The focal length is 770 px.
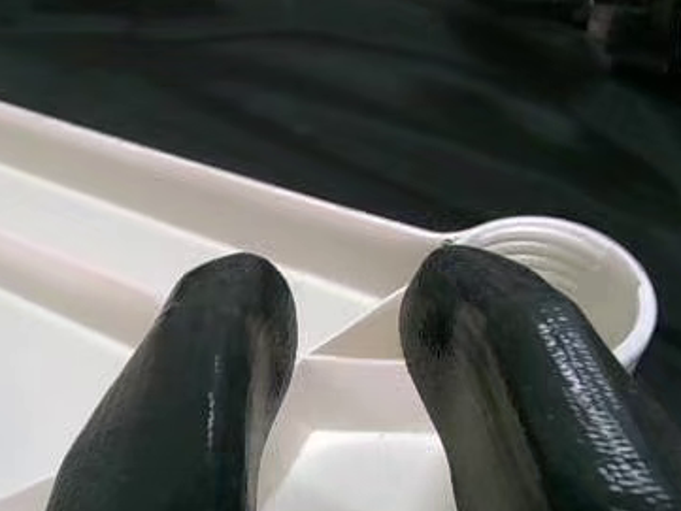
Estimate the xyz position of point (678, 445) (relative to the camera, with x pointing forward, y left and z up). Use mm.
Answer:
(64, -27, -15)

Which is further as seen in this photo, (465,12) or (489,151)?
(465,12)

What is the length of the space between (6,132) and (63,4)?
0.151 m

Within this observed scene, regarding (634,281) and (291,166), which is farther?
(291,166)

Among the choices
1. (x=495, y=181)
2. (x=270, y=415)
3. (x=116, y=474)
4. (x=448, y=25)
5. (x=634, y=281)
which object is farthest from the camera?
(x=448, y=25)

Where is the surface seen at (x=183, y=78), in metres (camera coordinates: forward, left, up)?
(0.335, 0.071, 0.079)

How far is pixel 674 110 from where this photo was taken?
30.2 centimetres

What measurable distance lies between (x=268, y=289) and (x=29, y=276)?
0.572ft

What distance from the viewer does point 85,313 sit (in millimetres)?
227

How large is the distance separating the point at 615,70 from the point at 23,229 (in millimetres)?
242

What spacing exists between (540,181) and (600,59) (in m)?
0.086

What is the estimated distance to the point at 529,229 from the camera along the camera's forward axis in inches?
7.94

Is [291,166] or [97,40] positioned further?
[97,40]

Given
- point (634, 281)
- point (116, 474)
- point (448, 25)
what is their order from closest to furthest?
1. point (116, 474)
2. point (634, 281)
3. point (448, 25)

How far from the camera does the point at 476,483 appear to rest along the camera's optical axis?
0.075 m

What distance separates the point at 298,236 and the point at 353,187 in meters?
0.063

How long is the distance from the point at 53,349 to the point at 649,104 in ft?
0.785

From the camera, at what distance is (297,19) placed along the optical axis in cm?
36.9

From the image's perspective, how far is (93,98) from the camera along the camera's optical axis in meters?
0.324

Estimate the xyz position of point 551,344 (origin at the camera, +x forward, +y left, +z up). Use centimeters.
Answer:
(7.0, -1.9, -0.8)

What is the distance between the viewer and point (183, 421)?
0.063 metres

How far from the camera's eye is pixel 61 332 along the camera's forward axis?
22.6 centimetres

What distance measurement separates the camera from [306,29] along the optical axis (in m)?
0.363
